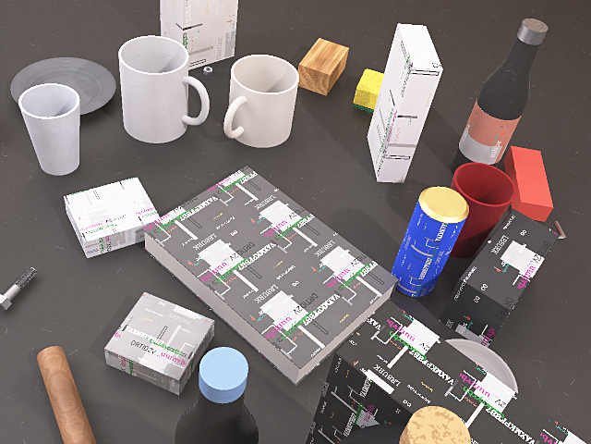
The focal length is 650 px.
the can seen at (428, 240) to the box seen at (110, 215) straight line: 356 mm
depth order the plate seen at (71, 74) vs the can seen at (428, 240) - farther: the plate
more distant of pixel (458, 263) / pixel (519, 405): pixel (458, 263)
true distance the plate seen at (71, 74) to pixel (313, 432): 668 mm
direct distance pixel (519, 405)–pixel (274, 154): 545 mm
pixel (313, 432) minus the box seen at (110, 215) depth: -224 mm
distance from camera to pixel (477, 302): 688 mm
